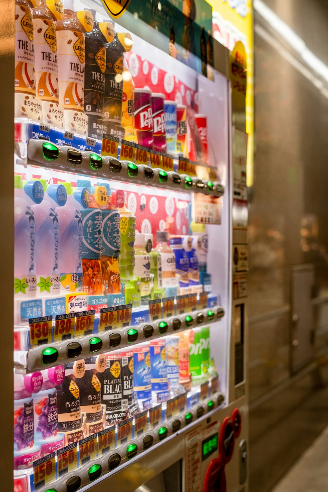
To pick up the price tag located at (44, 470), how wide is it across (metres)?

0.04

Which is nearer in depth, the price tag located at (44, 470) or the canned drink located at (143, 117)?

price tag

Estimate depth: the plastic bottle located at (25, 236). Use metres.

1.15

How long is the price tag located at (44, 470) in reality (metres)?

0.06

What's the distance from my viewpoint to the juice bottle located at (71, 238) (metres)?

1.27

